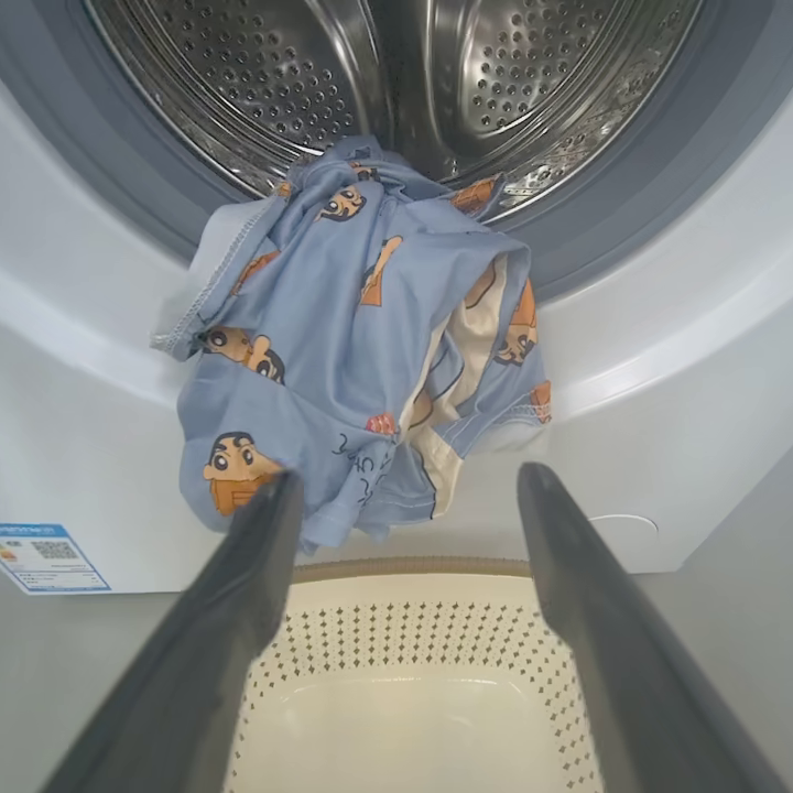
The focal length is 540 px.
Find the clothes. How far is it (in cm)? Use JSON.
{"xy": [410, 477], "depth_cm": 23.4}
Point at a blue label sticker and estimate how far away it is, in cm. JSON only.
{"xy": [37, 556], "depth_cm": 36.2}
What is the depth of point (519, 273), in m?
0.240
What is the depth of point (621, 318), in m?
0.285
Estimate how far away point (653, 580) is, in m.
0.490
